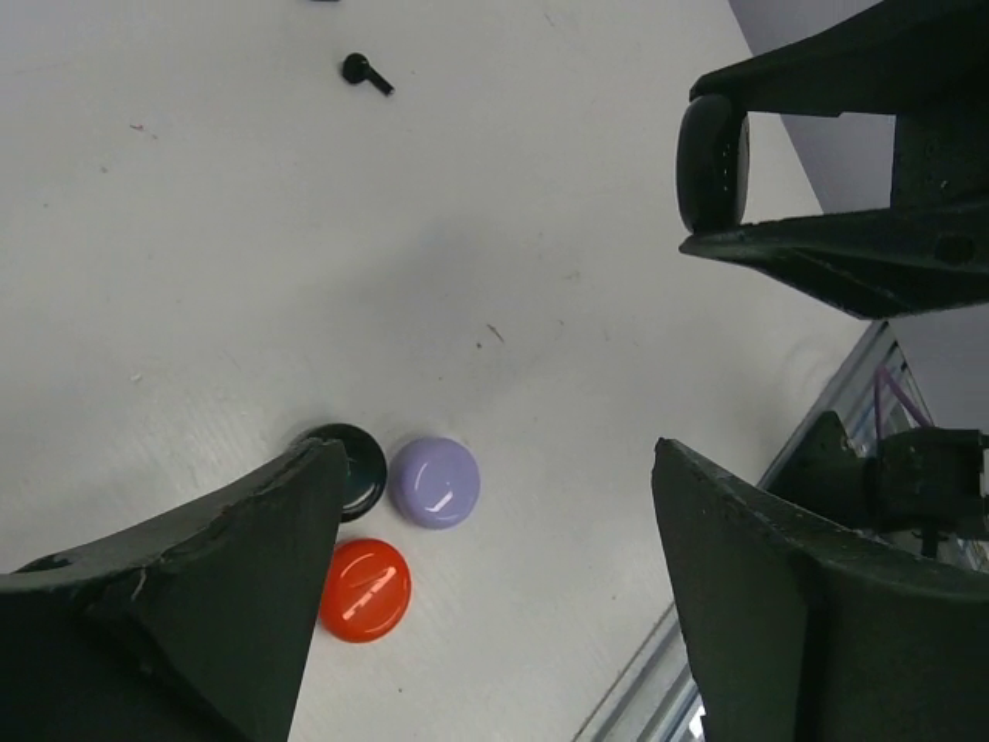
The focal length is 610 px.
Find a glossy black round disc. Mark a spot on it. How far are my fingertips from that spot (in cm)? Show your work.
Where the fingertips would meet: at (495, 450), depth ≈ 14.9 cm
Glossy black round disc: at (365, 456), depth ≈ 30.2 cm
Ahead = object depth − fingertip depth = 30.2 − 14.9 = 15.3 cm
Right of the fingertips ≈ -6.5 cm
Down from the fingertips ≈ 2.2 cm
Total distance = √(ahead² + right² + down²) = √(15.3² + (-6.5)² + 2.2²) = 16.8 cm
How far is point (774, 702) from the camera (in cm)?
8.1
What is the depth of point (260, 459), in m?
0.291
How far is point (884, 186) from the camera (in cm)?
66.3
